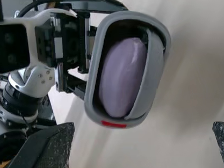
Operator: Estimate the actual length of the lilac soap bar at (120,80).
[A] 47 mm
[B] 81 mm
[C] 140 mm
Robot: A
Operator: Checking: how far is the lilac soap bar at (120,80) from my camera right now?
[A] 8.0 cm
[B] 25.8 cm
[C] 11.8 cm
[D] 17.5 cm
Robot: C
